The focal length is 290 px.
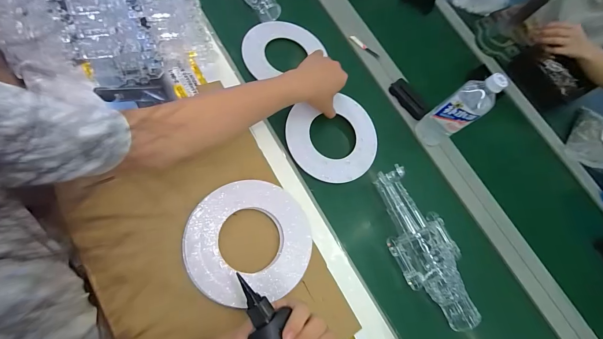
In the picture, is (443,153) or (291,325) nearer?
(291,325)

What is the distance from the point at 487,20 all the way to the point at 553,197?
538 millimetres

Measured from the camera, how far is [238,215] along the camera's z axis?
18.77 inches

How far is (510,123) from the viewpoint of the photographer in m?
0.779

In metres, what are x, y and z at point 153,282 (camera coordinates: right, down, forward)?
(-0.230, 0.176, 0.447)

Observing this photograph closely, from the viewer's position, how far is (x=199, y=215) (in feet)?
1.504

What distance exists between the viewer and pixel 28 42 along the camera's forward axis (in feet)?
1.515

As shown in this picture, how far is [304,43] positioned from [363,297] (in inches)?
21.65

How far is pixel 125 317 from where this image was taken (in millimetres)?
413

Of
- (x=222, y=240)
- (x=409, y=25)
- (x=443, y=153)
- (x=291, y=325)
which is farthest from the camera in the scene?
(x=409, y=25)

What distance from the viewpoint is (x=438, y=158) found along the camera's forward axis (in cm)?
66.1

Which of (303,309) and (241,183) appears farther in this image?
(241,183)

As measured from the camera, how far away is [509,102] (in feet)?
2.532

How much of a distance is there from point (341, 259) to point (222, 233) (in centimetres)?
20.7

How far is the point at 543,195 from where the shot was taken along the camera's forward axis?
0.751 m

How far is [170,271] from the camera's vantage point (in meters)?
0.460

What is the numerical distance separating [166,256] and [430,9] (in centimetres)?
94.3

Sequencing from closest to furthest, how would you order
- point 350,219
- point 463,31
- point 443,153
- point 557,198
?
point 350,219
point 443,153
point 557,198
point 463,31

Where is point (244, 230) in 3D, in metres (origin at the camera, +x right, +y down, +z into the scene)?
(-0.093, 0.099, 0.469)

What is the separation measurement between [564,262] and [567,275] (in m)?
0.029

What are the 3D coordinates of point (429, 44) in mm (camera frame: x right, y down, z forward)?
(402, -393, 905)

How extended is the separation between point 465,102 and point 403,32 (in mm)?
523

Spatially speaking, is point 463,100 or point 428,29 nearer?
point 463,100
